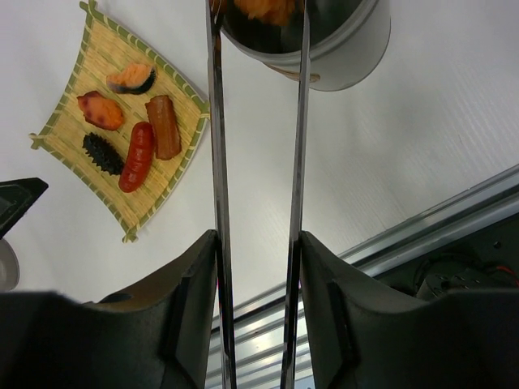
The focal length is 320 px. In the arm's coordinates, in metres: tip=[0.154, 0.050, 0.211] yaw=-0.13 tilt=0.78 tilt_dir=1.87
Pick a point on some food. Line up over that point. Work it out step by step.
Food: pixel (101, 111)
Where the gripper would land: (335, 184)
Error right in the picture ≈ -0.286 m
Error up in the picture ≈ 0.086 m
Picture right, in the arm's axes = (cos(yaw), sin(yaw)) = (cos(-0.13), sin(-0.13)) = (0.992, -0.130)
Picture up, in the arm's axes = (-sin(yaw), cos(yaw)) = (0.130, 0.992)
Move = error right × picture right + error up × picture up = -0.286 × (0.992, -0.130) + 0.086 × (0.130, 0.992) = (-0.273, 0.122) m
New position = tip + move = (0.154, 0.050) + (-0.273, 0.122) = (-0.119, 0.172) m
Distance to move = √((-0.273)² + 0.122²) = 0.299 m
Already lined up (within 0.02 m)? 0.299 ≥ 0.02, so no
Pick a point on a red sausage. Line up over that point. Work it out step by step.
Red sausage: pixel (139, 158)
Where the gripper would land: (335, 184)
Error right in the picture ≈ -0.230 m
Error up in the picture ≈ 0.027 m
Picture right, in the arm's axes = (cos(yaw), sin(yaw)) = (cos(-0.13), sin(-0.13)) = (0.992, -0.130)
Picture up, in the arm's axes = (-sin(yaw), cos(yaw)) = (0.130, 0.992)
Move = error right × picture right + error up × picture up = -0.230 × (0.992, -0.130) + 0.027 × (0.130, 0.992) = (-0.225, 0.057) m
New position = tip + move = (0.154, 0.050) + (-0.225, 0.057) = (-0.071, 0.107) m
Distance to move = √((-0.225)² + 0.057²) = 0.232 m
Already lined up (within 0.02 m)? 0.232 ≥ 0.02, so no
